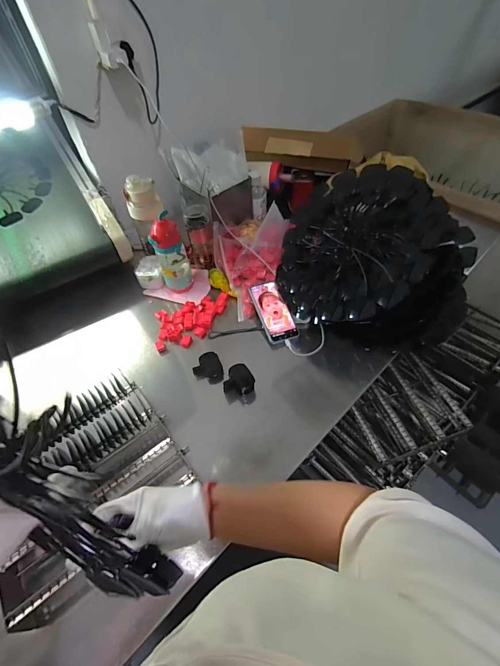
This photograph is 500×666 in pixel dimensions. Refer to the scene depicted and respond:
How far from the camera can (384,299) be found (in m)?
0.709

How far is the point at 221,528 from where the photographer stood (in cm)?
37.5

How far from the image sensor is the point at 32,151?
3.247ft

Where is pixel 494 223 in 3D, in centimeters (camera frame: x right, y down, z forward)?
(71.8, -32.2, 95.6)

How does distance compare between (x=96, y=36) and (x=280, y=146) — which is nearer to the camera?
(x=96, y=36)

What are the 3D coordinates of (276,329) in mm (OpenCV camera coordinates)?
(63, -8, 768)

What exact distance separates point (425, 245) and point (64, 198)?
0.938 m

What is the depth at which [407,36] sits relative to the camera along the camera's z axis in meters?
1.818

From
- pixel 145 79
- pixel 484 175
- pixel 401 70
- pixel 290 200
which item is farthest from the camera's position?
pixel 401 70

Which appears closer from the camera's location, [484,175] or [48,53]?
[48,53]

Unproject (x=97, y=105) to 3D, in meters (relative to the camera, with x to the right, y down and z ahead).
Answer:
(-0.401, -0.600, 0.854)

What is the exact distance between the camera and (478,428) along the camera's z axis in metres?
1.093

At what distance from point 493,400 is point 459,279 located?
0.588 meters

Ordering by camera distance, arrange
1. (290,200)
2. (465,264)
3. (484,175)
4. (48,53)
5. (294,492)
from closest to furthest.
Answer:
1. (294,492)
2. (465,264)
3. (48,53)
4. (290,200)
5. (484,175)

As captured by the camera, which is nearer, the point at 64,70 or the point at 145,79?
the point at 64,70

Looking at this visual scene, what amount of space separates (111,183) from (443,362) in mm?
1374

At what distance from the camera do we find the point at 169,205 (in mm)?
1124

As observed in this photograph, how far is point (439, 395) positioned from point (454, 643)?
77.0 cm

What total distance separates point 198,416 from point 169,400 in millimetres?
130

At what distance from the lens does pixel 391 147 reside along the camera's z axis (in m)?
1.658

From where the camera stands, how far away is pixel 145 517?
0.353 m

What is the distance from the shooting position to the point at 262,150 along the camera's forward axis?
0.992m

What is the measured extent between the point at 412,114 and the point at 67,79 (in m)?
1.470
